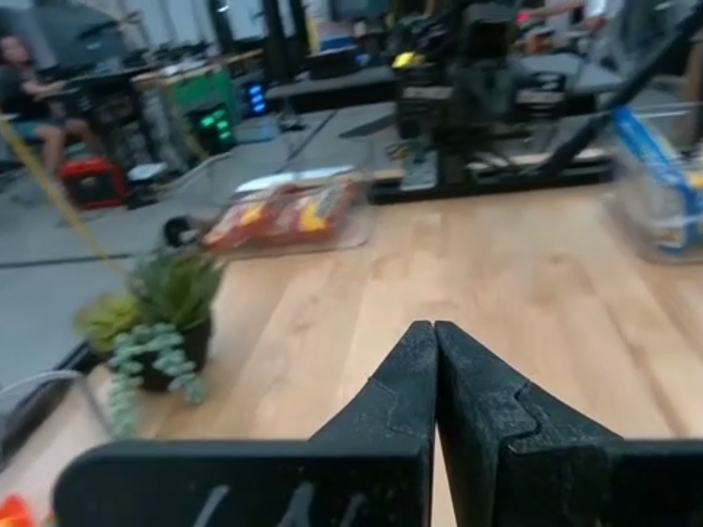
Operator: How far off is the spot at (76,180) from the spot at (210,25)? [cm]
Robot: About 199.4 cm, straight-line.
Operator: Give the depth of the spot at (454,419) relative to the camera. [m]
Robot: 0.081 m, roughly.
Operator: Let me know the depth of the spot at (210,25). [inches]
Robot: It's 185.9 in away.
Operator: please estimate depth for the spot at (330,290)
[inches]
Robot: Somewhere near 21.0 in.
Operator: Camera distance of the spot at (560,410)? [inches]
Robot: Maybe 2.5 in.
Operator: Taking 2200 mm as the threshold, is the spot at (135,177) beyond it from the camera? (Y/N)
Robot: Y
